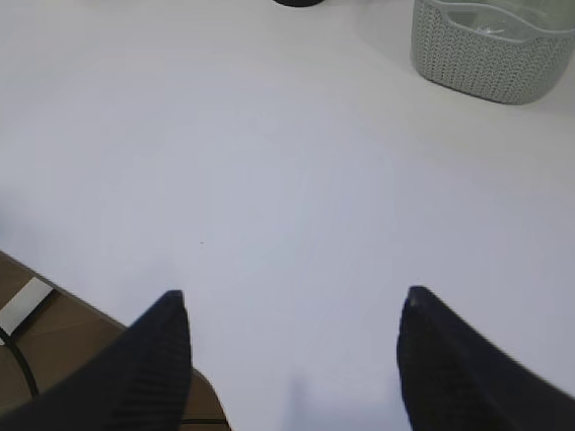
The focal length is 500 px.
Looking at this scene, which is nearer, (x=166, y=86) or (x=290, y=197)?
(x=290, y=197)

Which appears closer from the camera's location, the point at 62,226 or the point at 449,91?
the point at 62,226

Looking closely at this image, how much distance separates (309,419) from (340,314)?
72 millimetres

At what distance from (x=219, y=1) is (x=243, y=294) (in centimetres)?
38.9

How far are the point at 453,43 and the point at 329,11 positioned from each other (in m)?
0.183

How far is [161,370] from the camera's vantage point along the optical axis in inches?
3.83

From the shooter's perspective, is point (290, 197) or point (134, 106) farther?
point (134, 106)

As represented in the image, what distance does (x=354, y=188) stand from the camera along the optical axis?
16.57 inches

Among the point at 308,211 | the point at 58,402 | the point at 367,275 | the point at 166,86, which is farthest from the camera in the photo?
the point at 166,86

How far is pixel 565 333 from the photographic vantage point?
1.128 feet

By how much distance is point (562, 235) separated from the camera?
1.278 ft

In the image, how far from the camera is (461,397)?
0.083 metres

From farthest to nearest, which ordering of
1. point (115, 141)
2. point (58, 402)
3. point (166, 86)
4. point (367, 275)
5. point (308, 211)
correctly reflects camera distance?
point (166, 86) → point (115, 141) → point (308, 211) → point (367, 275) → point (58, 402)

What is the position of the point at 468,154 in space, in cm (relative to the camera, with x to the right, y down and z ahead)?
(16.1, -5.4, 44.1)

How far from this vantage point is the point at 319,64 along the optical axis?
51.8cm

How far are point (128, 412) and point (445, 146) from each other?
16.30 inches

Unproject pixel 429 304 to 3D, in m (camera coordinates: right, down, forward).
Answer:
(0.030, 0.019, 0.106)

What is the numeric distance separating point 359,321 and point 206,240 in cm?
13.3

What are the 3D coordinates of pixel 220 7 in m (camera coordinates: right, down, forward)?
(-0.079, -0.245, 0.583)

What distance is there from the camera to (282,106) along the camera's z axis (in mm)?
482

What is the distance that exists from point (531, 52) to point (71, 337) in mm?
1088

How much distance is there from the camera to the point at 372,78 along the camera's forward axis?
1.653 ft

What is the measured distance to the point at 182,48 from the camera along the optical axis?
0.538 metres
